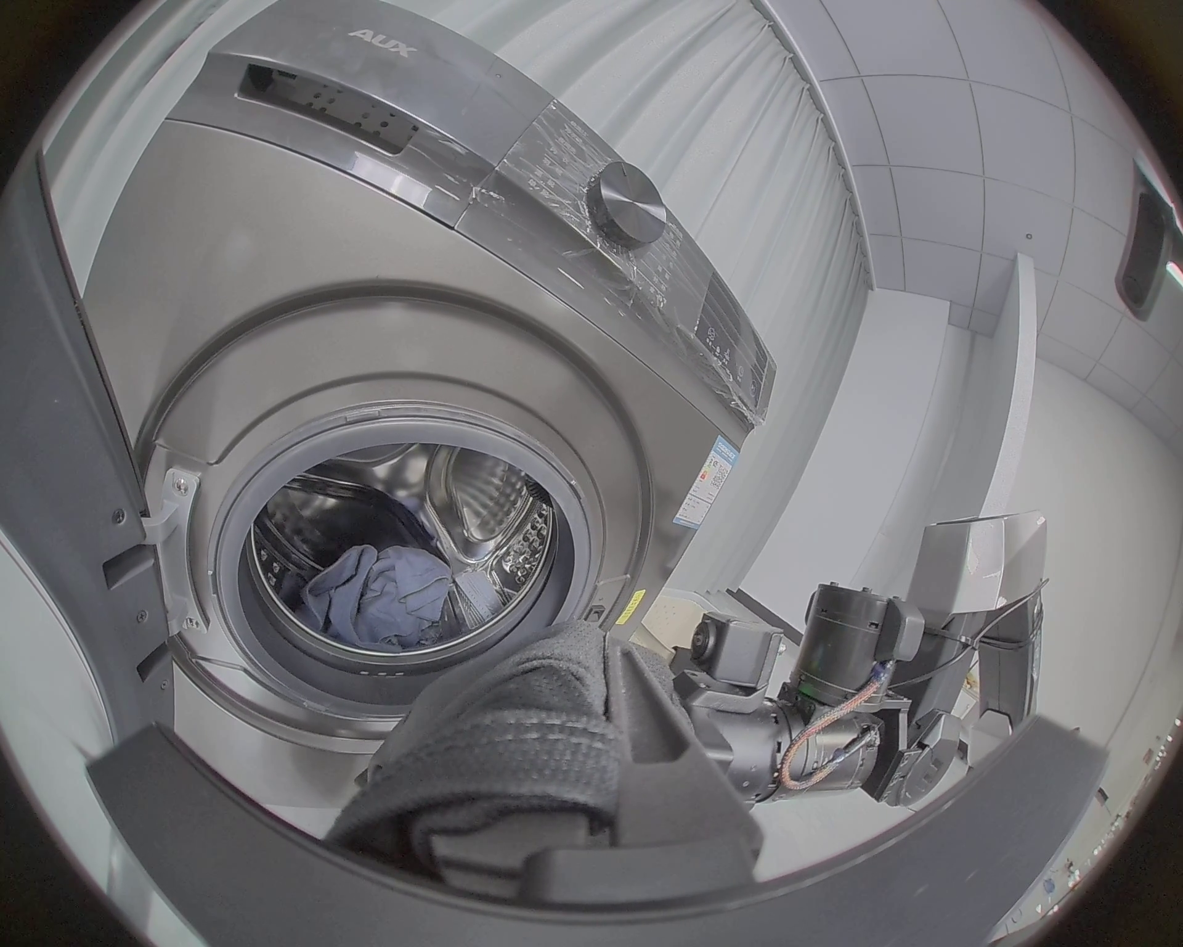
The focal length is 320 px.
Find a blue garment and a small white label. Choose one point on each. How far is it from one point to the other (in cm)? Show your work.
Blue garment: at (371, 600), depth ~ 36.7 cm
Small white label: at (712, 475), depth ~ 36.7 cm
Offset across the image ~ 47.5 cm
Depth offset = 36.7 - 36.7 = 0.0 cm
Total distance = sqrt(offset across the image**2 + depth offset**2) = sqrt(47.5**2 + 0.0**2) = 47.5 cm
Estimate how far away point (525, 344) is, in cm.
19.8
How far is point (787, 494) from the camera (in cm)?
217.0
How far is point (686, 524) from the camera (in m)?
0.375
